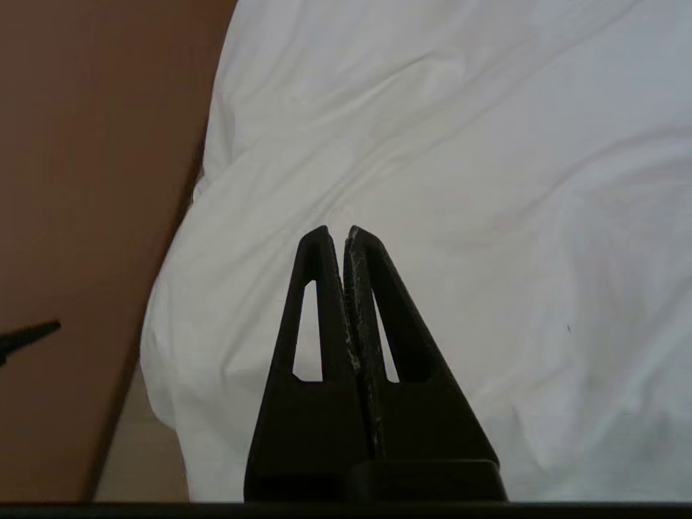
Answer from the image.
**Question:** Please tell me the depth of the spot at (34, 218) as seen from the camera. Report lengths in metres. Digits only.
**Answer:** 1.018

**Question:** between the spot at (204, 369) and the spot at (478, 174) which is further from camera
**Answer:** spot at (204, 369)

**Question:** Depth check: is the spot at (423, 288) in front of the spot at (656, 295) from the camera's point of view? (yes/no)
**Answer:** no

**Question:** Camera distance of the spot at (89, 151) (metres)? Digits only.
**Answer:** 1.174

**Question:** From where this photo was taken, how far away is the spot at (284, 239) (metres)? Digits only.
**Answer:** 0.423

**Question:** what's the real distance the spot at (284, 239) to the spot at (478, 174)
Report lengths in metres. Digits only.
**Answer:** 0.175

